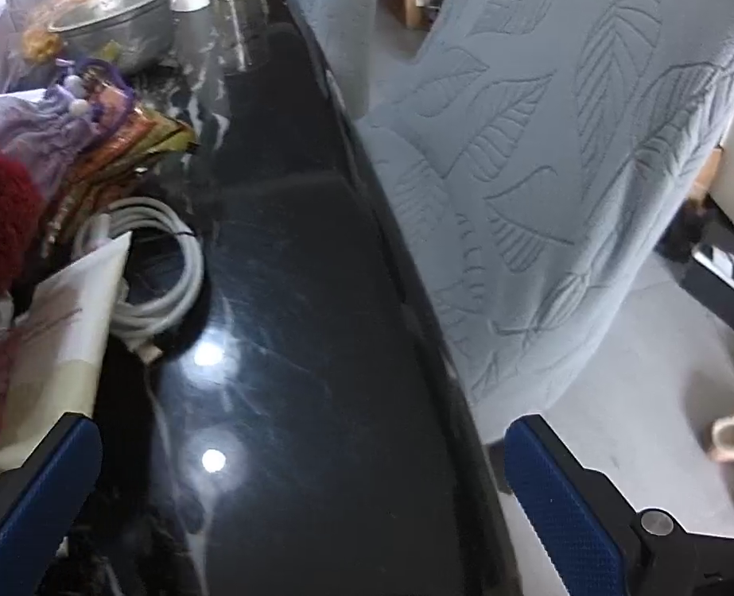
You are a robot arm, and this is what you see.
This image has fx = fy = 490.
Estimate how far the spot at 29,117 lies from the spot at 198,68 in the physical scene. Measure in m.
Approx. 0.184 m
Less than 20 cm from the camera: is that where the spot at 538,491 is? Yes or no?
Yes
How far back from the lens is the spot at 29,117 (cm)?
Approx. 13.5 cm
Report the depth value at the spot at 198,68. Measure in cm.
Approx. 29.4 cm
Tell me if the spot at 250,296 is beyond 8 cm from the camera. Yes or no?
Yes
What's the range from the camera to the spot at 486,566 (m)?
Approx. 0.114 m
